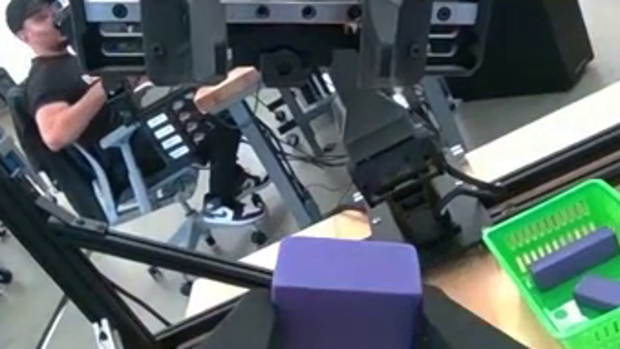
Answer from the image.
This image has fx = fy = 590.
From the camera, how far is the spot at pixel <293, 163>?
Answer:
The distance between the lens and the spot at pixel <293, 163> is 259.2 centimetres.
what is distance of the spot at pixel <421, 242> to the camera
Answer:
The spot at pixel <421, 242> lies at roughly 61.5 centimetres from the camera.
How far into the scene is the spot at pixel <352, 165>, counting from the camera?
Answer:
The distance from the camera to the spot at pixel <352, 165> comes out to 58.6 centimetres.
How much distance lies between the spot at pixel <293, 163> and the spot at pixel <421, 242>, point to point?
Answer:
The distance of the spot at pixel <293, 163> from the spot at pixel <421, 242> is about 199.0 centimetres.
How far is the spot at pixel <472, 147> away from the spot at pixel <394, 52>?
Answer:
The distance of the spot at pixel <472, 147> from the spot at pixel <394, 52> is about 217.9 centimetres.
Would you say the spot at pixel <553, 31> is behind the spot at pixel <119, 322>, depth-wise, from the camera's view?
Answer:
Yep.
Estimate how far from the lens the spot at pixel <472, 147> is.
Answer:
From the viewpoint of this photo, the spot at pixel <472, 147> is 232.3 centimetres away.
